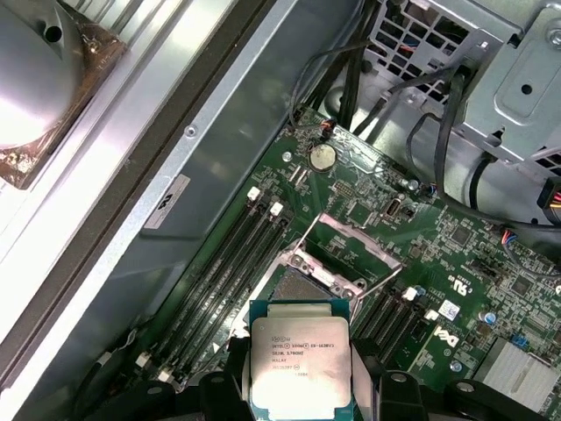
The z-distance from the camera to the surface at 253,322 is 5.8 in.
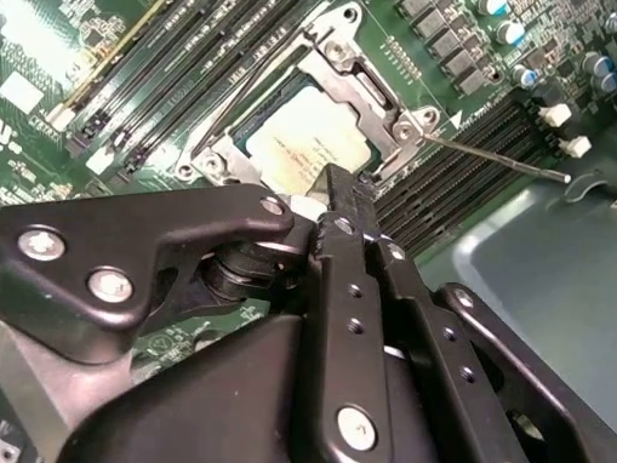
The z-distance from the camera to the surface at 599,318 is 6.9 in.
